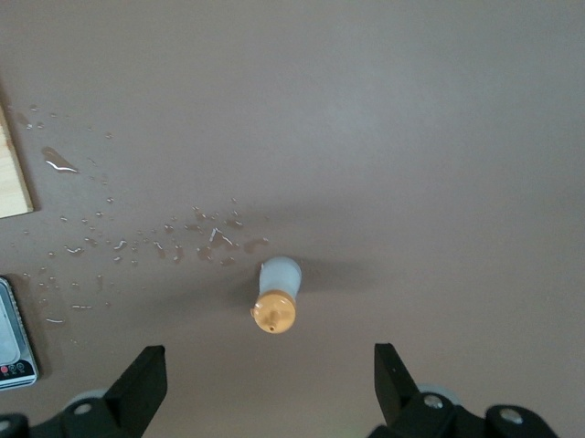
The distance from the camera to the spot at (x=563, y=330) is 62cm.
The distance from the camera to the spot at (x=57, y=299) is 62cm.
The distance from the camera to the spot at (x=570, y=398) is 64cm.
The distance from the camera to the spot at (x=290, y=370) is 64cm.
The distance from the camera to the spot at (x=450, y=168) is 57cm.
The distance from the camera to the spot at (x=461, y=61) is 55cm.
